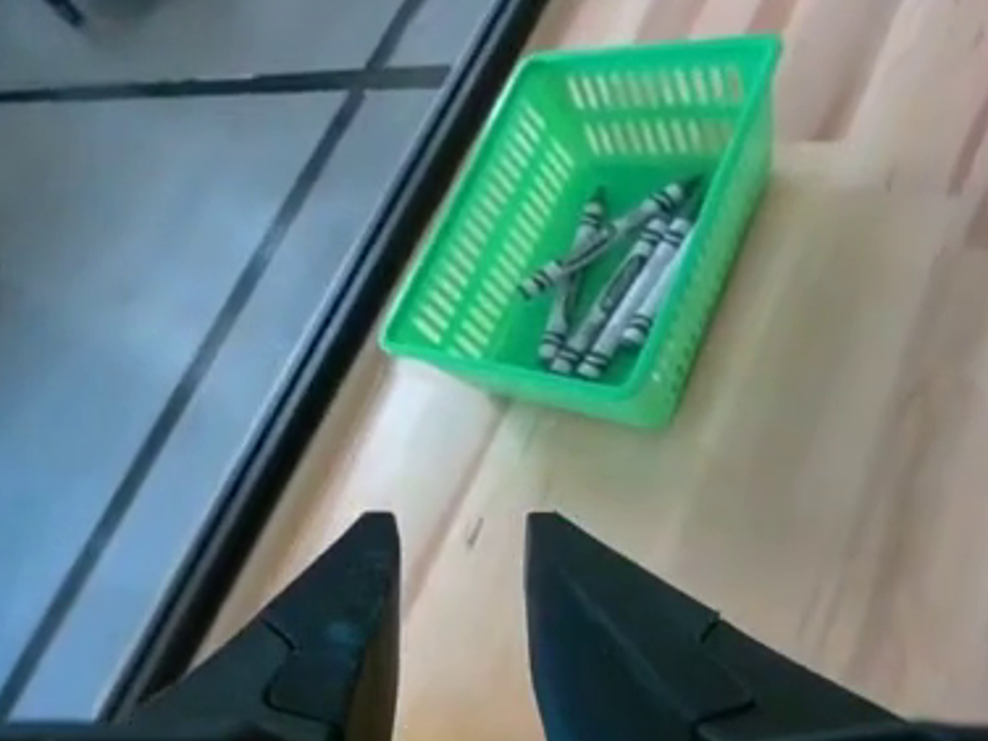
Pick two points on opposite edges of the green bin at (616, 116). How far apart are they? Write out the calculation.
Actual size ≈ 11.5 cm
Edge pixels: (476, 153), (735, 256)
Apparent size = √((735 - 476)² + (256 - 153)²) = 279 px
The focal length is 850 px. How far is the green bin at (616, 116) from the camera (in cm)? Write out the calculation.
Distance = focal length × actual size / apparent size = 850 × 11.5 / 279 = 35.0 cm
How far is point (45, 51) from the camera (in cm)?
363.2
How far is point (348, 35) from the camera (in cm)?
232.8
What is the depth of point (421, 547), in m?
0.352
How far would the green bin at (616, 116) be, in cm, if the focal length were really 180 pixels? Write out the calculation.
Distance = focal length × actual size / apparent size = 180 × 11.5 / 279 = 7.4 cm
